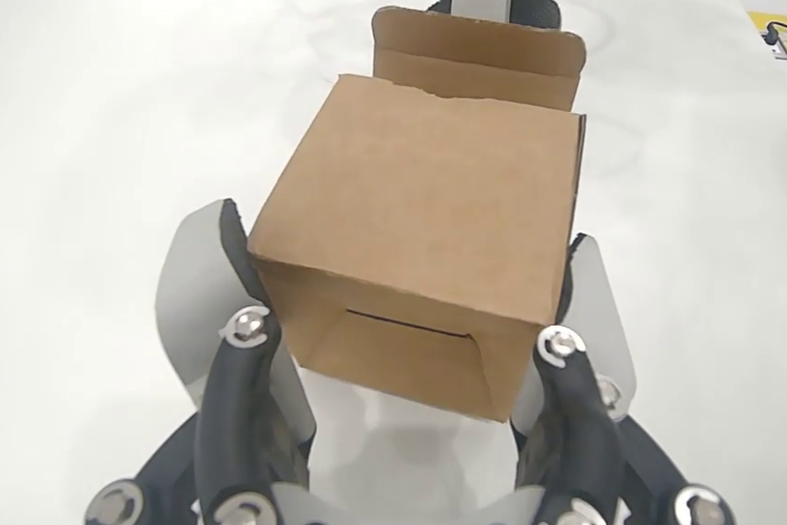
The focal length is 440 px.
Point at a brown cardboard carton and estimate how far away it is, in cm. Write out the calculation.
Pixel: (409, 240)
Opposite edges: (280, 178), (569, 234)
Span in pixels = √((569 - 280)² + (234 - 178)²) = 294 px
Physical span ≈ 7.7 cm
Depth = focal length · physical span / span in pixels = 440 · 7.7 / 294 = 11.5 cm
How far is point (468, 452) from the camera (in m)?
0.162
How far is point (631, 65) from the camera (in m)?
0.292
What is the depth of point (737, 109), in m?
0.272
